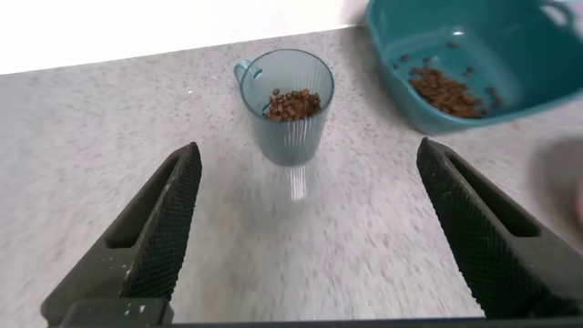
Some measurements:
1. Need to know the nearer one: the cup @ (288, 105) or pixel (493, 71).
cup @ (288, 105)
